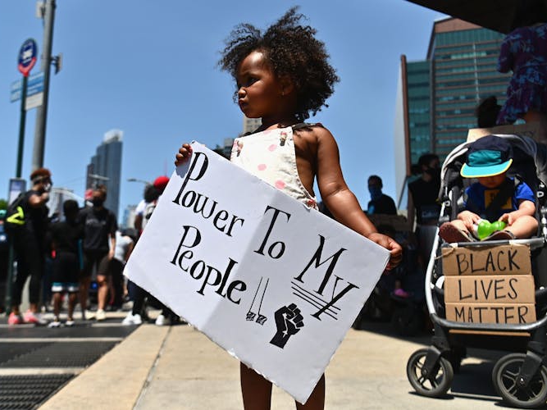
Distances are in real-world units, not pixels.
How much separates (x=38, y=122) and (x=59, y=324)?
530 cm

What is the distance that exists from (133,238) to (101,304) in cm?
107

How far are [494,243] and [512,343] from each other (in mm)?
531

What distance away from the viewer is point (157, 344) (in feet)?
15.9

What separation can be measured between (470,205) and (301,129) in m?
1.88

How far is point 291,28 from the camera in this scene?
6.98 ft

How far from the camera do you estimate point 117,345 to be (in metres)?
4.77

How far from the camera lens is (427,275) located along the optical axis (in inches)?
125

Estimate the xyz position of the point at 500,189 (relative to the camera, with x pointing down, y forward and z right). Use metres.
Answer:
(-0.09, 3.26, 1.39)

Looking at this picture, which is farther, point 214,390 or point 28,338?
point 28,338

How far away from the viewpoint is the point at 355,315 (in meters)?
1.53

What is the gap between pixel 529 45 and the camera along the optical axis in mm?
4011

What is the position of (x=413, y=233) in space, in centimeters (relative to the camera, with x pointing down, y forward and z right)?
(31, 585, 154)

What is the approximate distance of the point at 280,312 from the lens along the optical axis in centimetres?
155

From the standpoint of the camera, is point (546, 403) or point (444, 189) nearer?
point (546, 403)

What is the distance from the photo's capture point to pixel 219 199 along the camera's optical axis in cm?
170

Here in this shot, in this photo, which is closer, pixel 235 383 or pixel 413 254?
pixel 235 383

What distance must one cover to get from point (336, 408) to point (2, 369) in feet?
8.07

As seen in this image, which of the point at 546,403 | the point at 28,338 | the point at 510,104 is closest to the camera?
the point at 546,403

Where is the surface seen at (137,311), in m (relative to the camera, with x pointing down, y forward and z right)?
(0.91, 4.60, -1.16)

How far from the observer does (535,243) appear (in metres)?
2.89

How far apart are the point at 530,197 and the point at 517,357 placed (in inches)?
38.7

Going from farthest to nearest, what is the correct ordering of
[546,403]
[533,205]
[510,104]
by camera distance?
[510,104]
[533,205]
[546,403]
